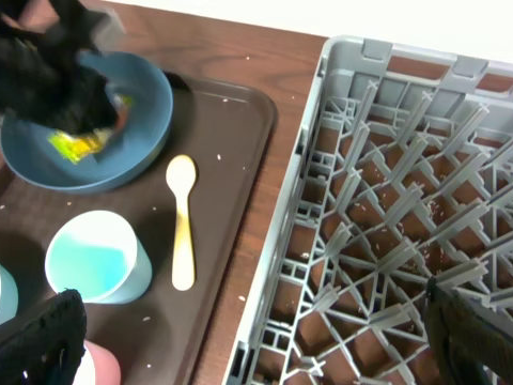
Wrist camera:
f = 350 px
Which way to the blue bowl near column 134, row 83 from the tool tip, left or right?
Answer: I'm going with left.
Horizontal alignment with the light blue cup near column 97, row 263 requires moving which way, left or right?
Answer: Left!
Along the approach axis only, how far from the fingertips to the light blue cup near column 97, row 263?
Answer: 196 millimetres.
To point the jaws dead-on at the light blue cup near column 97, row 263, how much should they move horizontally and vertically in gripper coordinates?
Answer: Move the gripper 143 millimetres to the left and 127 millimetres down.
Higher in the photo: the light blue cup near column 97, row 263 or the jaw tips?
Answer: The light blue cup near column 97, row 263 is higher in the photo.
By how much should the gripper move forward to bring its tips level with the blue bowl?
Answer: 399 millimetres or so.
